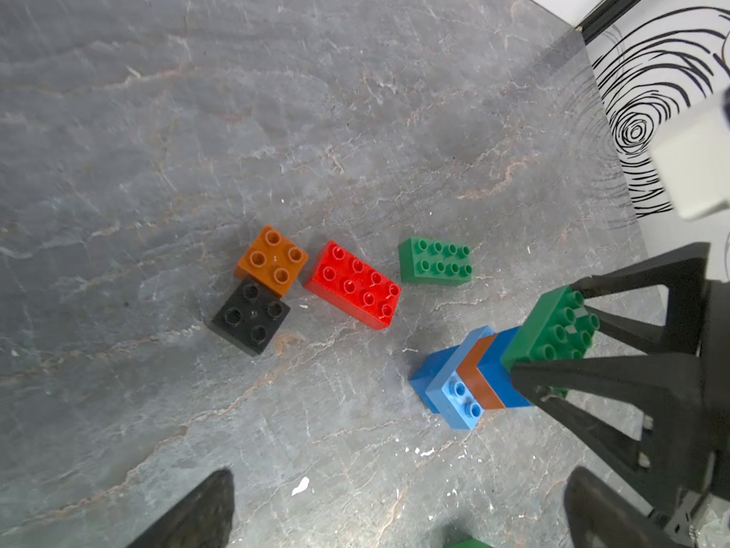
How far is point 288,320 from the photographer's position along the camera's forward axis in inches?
9.12

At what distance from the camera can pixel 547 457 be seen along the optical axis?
314mm

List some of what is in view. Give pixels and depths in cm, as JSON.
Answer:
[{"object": "table", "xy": [123, 139], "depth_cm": 21.5}, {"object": "red brick", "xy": [355, 285], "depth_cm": 23.5}]

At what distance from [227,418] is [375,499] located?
4.38 inches

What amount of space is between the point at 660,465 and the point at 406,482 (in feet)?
0.539

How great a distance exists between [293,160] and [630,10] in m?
0.730

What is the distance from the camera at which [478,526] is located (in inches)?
10.18

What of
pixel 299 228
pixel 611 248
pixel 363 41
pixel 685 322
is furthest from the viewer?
pixel 611 248

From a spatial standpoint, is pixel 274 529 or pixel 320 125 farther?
pixel 320 125

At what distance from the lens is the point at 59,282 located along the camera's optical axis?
184 mm

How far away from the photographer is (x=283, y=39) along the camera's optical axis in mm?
289

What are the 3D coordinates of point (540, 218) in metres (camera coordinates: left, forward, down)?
(-0.220, 0.409, -0.063)

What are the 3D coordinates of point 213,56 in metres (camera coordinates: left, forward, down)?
(0.103, 0.255, -0.140)

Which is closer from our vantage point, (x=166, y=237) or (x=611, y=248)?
(x=166, y=237)

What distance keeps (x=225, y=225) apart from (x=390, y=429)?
173mm

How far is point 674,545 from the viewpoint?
0.057 meters

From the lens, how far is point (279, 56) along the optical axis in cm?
28.2

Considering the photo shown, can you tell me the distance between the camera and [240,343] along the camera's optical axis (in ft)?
0.657
